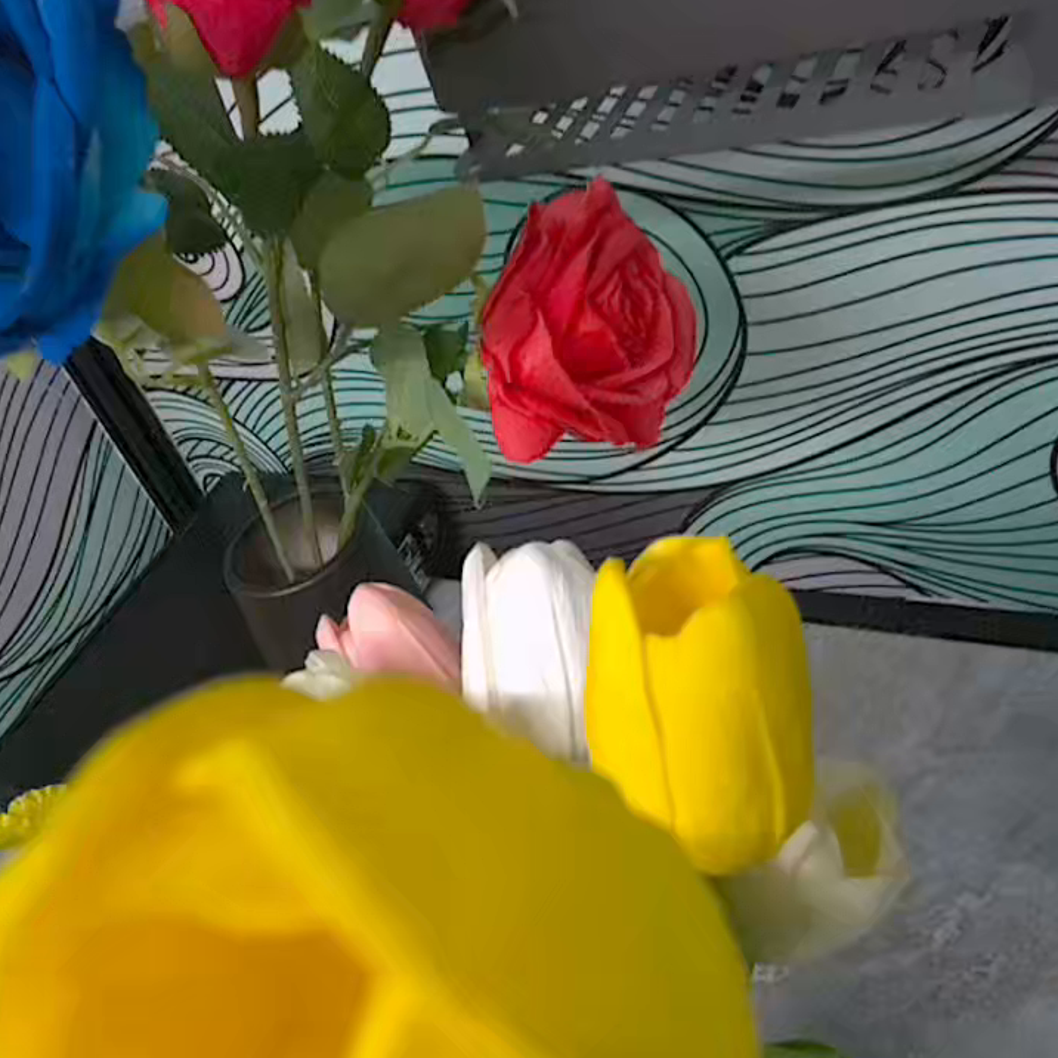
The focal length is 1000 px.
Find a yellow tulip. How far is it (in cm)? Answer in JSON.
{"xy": [693, 705], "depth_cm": 13.1}
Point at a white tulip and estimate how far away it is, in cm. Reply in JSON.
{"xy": [526, 594], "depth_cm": 20.1}
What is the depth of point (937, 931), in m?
0.453
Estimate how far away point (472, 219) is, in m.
0.281
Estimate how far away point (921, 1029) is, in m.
0.427
